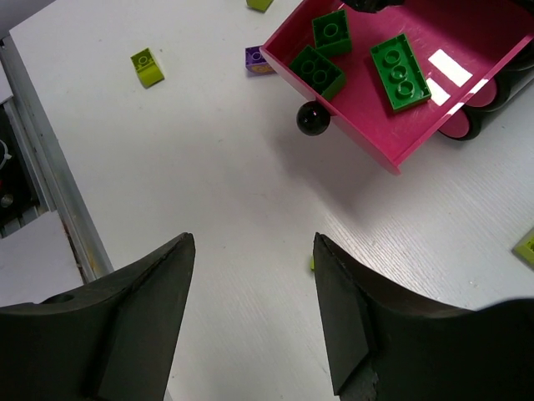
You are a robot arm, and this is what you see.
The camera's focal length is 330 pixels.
From the camera's view, can you rule out the lime lego @ column 148, row 68 being to the right of the green legos?
Answer:
yes
When the green legos is dragged toward the photo's centre, which side of it leads, left or right?
Answer:
left
I want a half-size crop that includes the part of the drawer @ column 367, row 138. Which half do I discard, left or right?
Answer:
left
From the viewpoint of someone looking out from the camera, is the drawer @ column 367, row 138 on their right or left?
Answer:
right
A robot must reject the incorrect claim about distance to the camera. Which does it reject: the lime lego @ column 148, row 68 is nearer or the green legos is nearer?
Answer:
the lime lego is nearer
To retreat from the lime lego @ column 148, row 68, should a gripper at the image's centre head right or left in the picture?
Answer:
right
